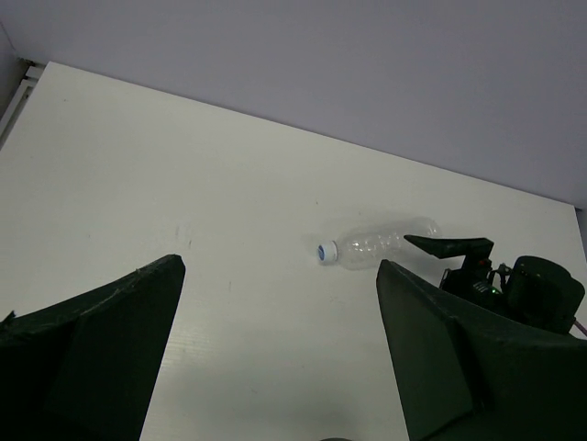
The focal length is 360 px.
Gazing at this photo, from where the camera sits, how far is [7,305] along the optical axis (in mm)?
457

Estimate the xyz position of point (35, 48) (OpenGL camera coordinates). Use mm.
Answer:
(-415, 282, -572)

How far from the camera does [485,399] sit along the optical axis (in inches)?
2.65

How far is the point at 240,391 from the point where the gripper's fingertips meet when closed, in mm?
410

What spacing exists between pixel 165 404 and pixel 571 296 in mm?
503

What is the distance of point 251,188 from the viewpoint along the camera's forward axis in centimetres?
60.8

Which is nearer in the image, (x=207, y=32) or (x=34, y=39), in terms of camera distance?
(x=207, y=32)

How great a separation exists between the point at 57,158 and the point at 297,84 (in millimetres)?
387

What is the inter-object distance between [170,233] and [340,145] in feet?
1.16

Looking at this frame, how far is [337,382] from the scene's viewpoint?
20.95 inches

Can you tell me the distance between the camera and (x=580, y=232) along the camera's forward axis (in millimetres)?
779

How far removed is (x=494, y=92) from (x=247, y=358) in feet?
1.79

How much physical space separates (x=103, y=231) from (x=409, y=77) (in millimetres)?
510

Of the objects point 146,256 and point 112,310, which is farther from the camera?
point 146,256

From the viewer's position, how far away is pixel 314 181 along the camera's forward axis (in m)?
0.65

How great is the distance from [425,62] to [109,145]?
49.8cm

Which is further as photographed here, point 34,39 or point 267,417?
point 34,39

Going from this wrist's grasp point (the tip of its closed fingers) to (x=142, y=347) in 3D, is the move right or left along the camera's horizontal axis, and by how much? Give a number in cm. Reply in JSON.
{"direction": "left", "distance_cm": 4.1}

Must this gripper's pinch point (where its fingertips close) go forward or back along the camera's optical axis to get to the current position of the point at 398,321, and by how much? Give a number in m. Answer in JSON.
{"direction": "back", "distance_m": 0.030}

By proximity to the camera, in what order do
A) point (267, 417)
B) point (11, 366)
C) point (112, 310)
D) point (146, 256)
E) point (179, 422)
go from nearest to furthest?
point (11, 366), point (112, 310), point (179, 422), point (267, 417), point (146, 256)

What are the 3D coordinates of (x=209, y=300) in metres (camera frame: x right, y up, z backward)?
(-0.123, -0.112, -0.526)

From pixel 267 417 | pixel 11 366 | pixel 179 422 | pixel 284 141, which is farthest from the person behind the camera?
pixel 284 141

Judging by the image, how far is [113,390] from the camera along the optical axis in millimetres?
94

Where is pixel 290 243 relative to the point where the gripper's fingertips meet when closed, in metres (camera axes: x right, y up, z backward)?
(0.001, -0.016, -0.442)

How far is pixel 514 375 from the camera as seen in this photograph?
0.06 metres

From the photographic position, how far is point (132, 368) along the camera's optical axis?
105 mm

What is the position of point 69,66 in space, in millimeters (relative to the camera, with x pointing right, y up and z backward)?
(-377, 264, -598)
